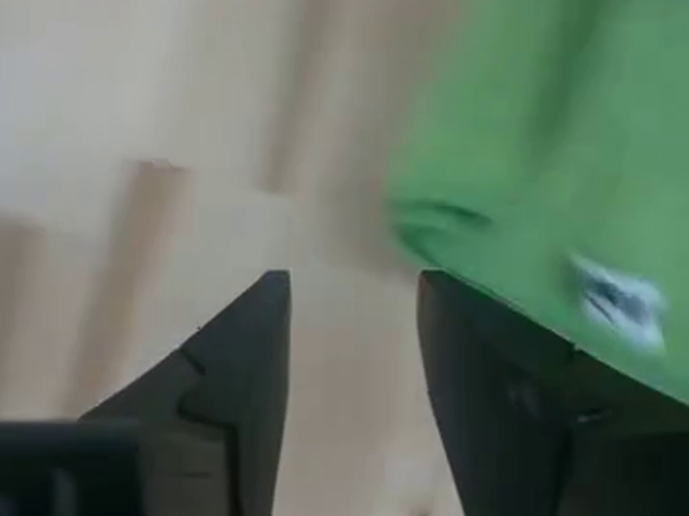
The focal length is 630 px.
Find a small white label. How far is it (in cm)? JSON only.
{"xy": [624, 301], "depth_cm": 17.3}
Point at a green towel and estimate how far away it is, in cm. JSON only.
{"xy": [645, 181], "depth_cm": 18.1}
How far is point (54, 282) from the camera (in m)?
0.177
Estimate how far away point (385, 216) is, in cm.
18.4
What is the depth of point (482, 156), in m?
0.184
